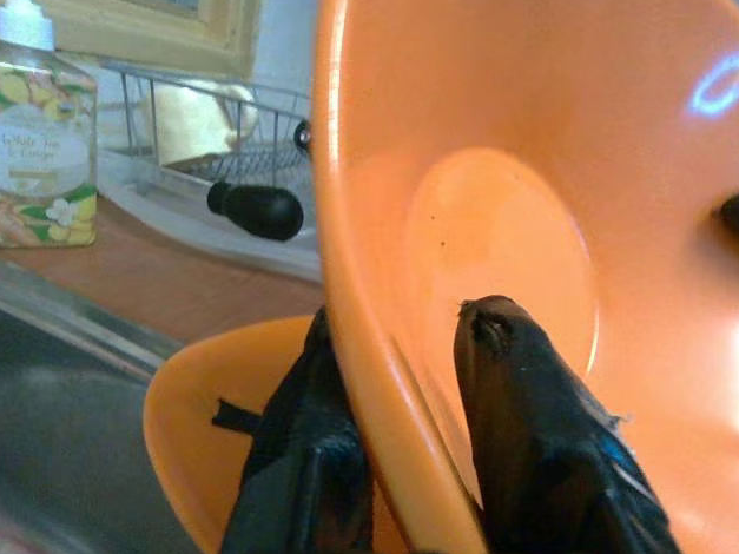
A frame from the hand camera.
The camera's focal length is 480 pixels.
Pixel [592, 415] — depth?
about 6.1 centimetres
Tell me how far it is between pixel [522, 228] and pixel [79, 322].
about 24.3 centimetres
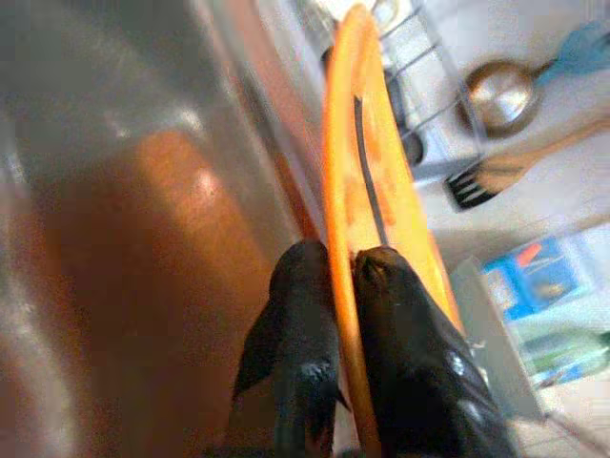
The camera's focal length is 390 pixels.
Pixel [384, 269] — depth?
about 7.4 centimetres
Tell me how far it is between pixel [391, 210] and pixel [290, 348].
about 13.2 centimetres
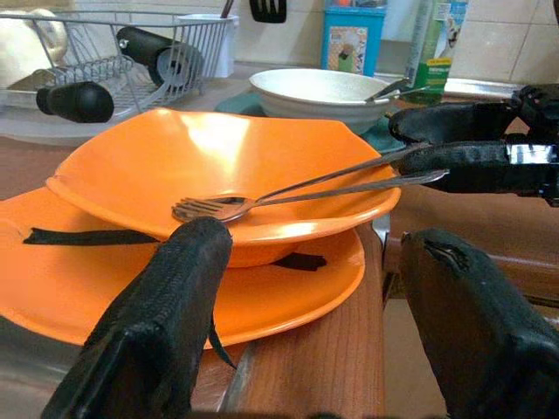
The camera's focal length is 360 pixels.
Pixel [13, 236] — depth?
about 20.0 centimetres
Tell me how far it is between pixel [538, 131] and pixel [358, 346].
about 15.8 centimetres
